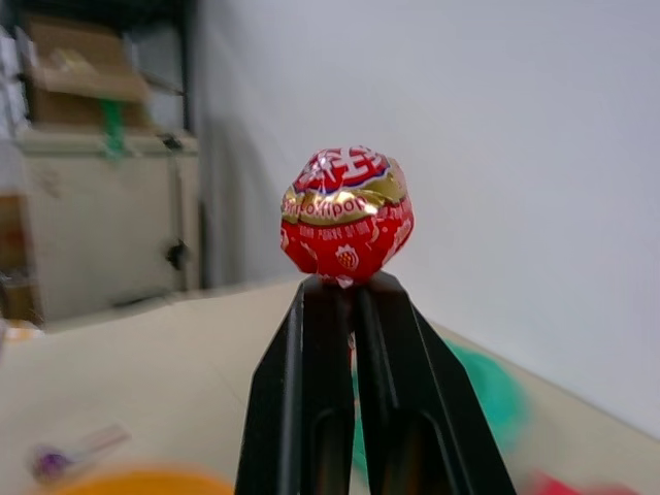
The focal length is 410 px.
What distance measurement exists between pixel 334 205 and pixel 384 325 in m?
0.024

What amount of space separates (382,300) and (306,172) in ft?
0.102

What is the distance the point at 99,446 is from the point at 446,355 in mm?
442

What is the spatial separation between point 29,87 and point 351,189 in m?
1.172

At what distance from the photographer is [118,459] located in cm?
37.7

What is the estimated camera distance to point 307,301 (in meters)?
0.077

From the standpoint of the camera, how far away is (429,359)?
0.066 m

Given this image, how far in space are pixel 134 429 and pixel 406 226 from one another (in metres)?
0.442

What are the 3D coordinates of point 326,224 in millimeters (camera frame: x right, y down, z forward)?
(0, -4, 79)

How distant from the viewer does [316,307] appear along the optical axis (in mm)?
75

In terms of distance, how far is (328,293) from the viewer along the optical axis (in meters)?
0.079

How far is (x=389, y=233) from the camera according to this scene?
0.262ft

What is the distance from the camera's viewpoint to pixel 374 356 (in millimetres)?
66

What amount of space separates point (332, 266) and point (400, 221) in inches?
0.64

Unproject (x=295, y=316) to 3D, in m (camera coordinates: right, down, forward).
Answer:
(-0.005, 0.013, 0.074)

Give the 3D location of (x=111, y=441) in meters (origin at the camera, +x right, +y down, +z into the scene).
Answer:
(-0.212, 0.194, 0.401)

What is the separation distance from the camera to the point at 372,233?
0.078 metres

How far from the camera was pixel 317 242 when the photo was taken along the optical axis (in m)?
0.080
